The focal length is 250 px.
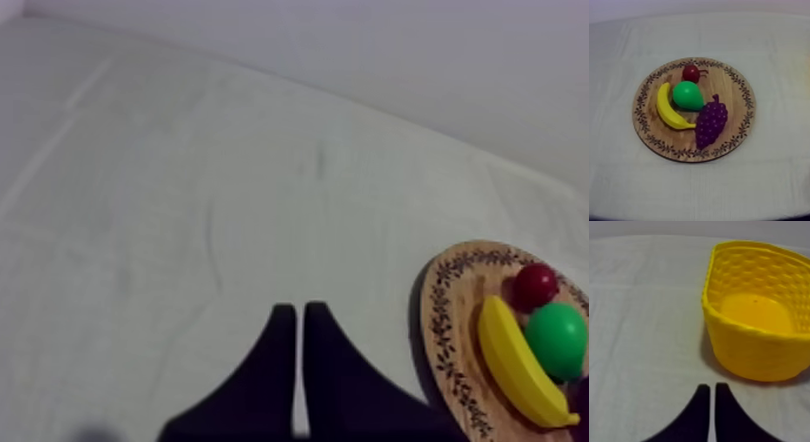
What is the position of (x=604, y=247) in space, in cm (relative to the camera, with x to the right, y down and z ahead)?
(-23.4, -20.4, 54.6)

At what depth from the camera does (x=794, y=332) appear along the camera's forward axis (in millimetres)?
383

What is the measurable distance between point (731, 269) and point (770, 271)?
0.234ft

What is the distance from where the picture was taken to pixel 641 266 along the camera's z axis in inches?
19.41

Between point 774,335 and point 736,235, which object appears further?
point 736,235

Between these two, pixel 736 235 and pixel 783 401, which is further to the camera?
pixel 736 235

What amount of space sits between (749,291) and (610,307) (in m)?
0.247

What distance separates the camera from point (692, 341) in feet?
1.169

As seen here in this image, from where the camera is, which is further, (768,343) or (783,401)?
(783,401)

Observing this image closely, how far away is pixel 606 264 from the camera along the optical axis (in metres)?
0.494

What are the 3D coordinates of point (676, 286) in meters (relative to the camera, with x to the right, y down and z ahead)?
(-0.042, -0.082, 0.450)

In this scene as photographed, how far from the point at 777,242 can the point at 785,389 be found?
45.4 cm

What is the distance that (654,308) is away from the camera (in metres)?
0.400

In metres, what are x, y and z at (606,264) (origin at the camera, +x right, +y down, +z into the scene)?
(-0.202, -0.143, 0.492)

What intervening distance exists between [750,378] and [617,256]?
15.95 inches

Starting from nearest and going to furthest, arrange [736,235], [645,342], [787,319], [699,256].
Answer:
1. [645,342]
2. [787,319]
3. [699,256]
4. [736,235]

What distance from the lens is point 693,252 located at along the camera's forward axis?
1.807 feet

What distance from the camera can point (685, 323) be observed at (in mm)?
383

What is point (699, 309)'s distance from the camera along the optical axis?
1.341 ft

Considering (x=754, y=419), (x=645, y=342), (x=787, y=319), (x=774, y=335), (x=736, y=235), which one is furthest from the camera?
(x=736, y=235)

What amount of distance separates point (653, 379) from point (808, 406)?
0.205m

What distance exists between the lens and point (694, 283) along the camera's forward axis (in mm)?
460

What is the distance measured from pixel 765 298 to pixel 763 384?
188mm
